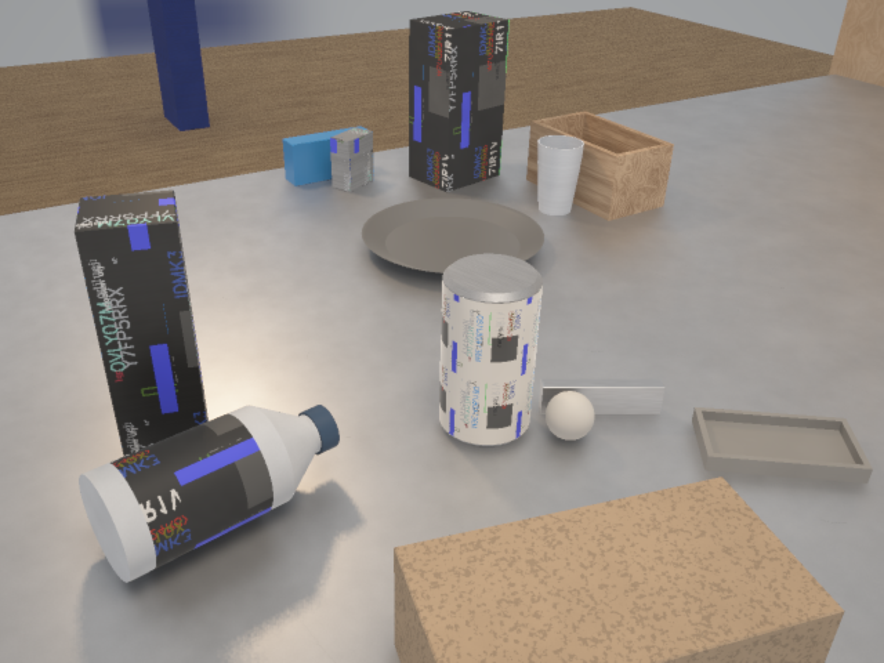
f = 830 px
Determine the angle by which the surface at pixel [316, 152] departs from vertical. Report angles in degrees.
0 degrees
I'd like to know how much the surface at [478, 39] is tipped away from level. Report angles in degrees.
90 degrees
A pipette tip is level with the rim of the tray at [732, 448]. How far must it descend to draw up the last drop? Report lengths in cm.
0.8 centimetres
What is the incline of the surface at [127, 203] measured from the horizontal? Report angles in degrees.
0 degrees
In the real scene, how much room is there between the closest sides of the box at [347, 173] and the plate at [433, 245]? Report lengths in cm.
9.4 centimetres
